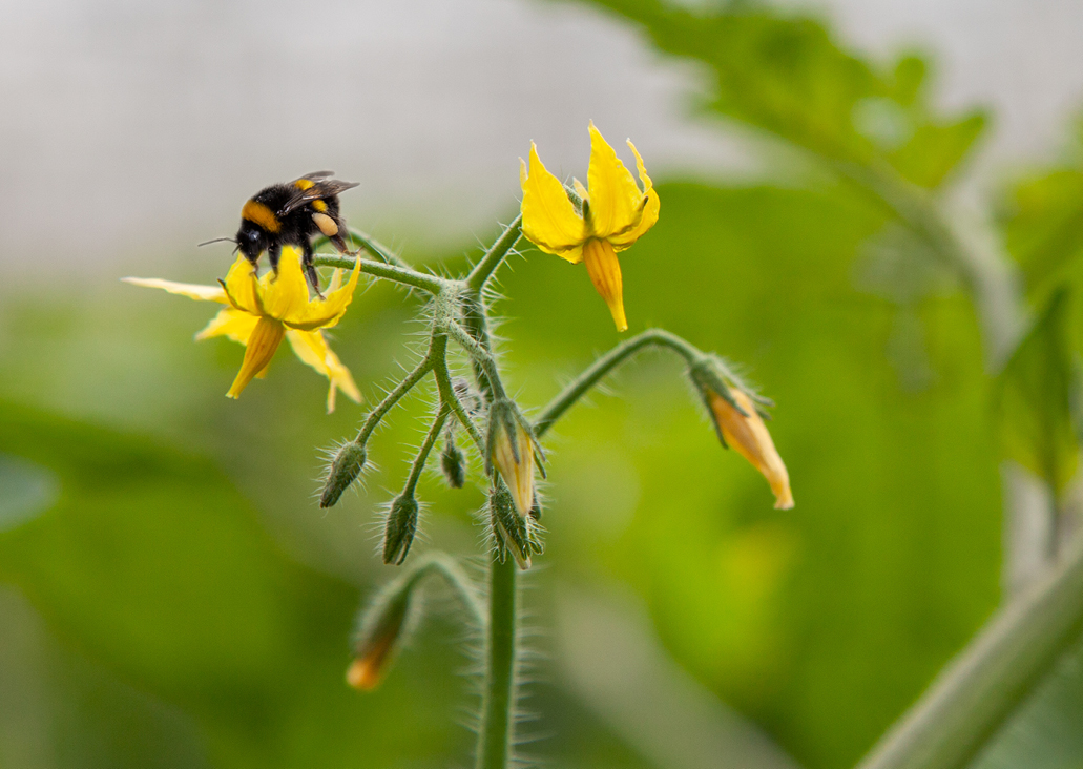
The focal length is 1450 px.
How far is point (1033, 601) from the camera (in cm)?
19.8
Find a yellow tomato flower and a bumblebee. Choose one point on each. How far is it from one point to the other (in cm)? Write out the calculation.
Yellow tomato flower: pixel (273, 317), depth ≈ 15.5 cm
Bumblebee: pixel (293, 220), depth ≈ 16.5 cm
Difference across the image ≈ 1.2 cm
Depth difference = 16.5 - 15.5 = 1.0 cm
Straight-line distance = sqrt(difference across the image^2 + depth difference^2) = sqrt(1.2^2 + 1.0^2) = 1.6 cm
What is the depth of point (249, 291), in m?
0.15
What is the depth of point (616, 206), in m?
0.15
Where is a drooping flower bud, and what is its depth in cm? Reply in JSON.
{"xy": [743, 428], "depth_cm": 17.0}
